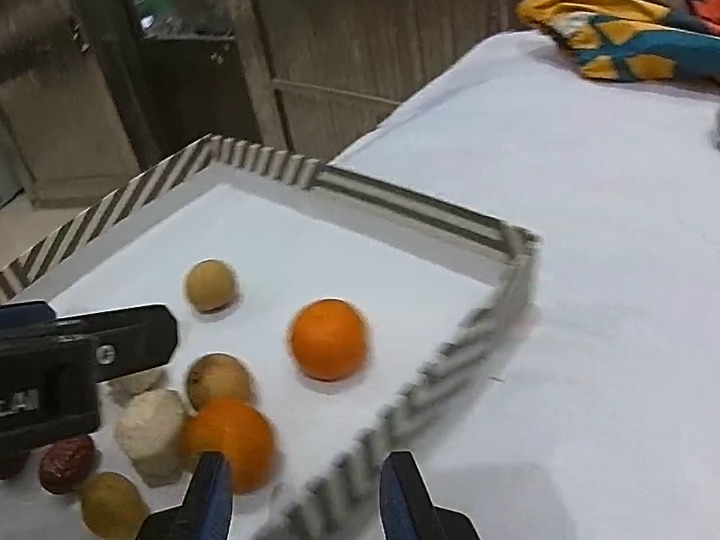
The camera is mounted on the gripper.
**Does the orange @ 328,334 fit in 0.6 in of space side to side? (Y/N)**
N

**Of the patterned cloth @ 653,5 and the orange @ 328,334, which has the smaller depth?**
the orange

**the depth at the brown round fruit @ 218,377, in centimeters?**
~19.3 cm

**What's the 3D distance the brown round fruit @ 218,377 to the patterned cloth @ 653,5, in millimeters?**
~484 mm

